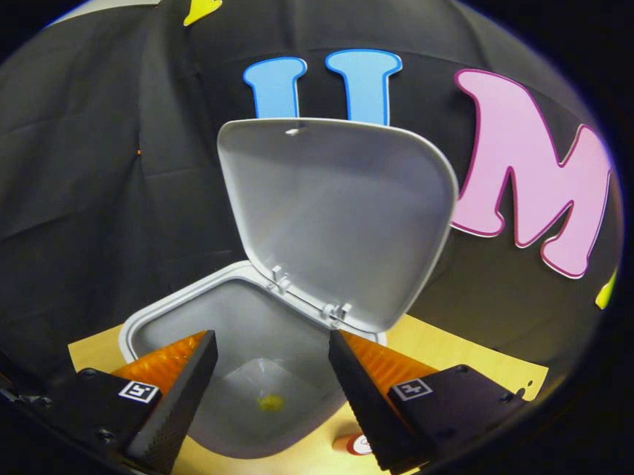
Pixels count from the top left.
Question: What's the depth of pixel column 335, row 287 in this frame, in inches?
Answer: 8

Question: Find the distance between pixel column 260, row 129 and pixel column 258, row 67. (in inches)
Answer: 15

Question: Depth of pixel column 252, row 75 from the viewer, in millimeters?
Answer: 370

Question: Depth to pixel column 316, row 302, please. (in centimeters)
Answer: 24

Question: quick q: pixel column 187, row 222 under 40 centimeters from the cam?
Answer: no

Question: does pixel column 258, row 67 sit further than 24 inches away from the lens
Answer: no

